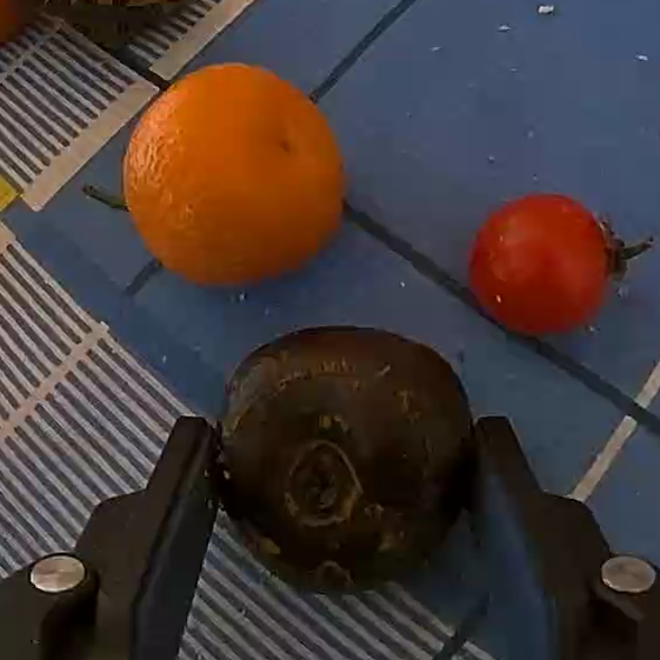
Query: Distance of the larger orange ball at (234,161) from the lens, in centimetres? Roughly is fine.
Result: Depth: 12 centimeters.
Query: What's the minimum gripper opening that fits around the larger orange ball at (234,161), in centimetres? Roughly is fine.
Result: My estimate is 4 centimeters.
Query: What's the z-distance of the dark round fruit at (345,438) from the camera, in centimetres? Roughly is fine.
Result: The dark round fruit at (345,438) sits about 10 centimeters away.
Query: how wide the dark round fruit at (345,438) is, in centimetres? Roughly is fine.
Result: About 4 centimeters across.
Query: Roughly how far is the small glossy red fruit at (541,267) from the larger orange ball at (234,161) in the actual scene, in centimetres? Roughly is fine.
Result: Somewhere around 6 centimeters.
